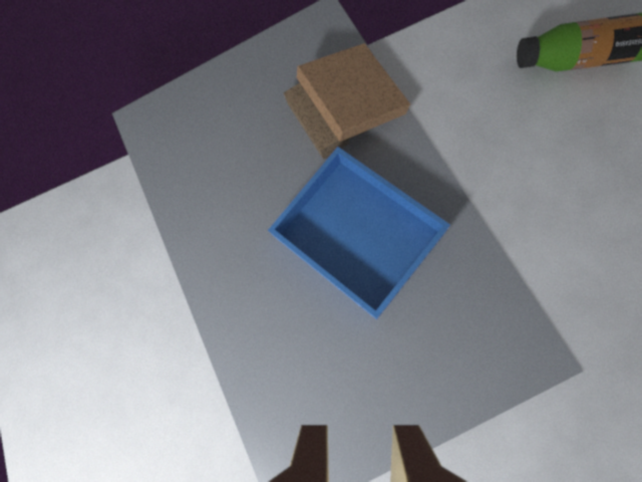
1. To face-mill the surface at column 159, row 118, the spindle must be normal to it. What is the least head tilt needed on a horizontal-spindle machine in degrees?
90
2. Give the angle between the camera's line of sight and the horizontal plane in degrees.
74
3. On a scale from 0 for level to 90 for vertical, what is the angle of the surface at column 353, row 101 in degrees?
18
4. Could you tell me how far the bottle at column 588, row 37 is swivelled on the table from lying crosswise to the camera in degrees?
3
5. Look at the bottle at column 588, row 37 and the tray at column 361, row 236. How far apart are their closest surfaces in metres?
0.192
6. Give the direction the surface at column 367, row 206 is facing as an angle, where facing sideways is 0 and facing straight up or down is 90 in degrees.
90
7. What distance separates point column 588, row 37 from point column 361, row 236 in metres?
0.302
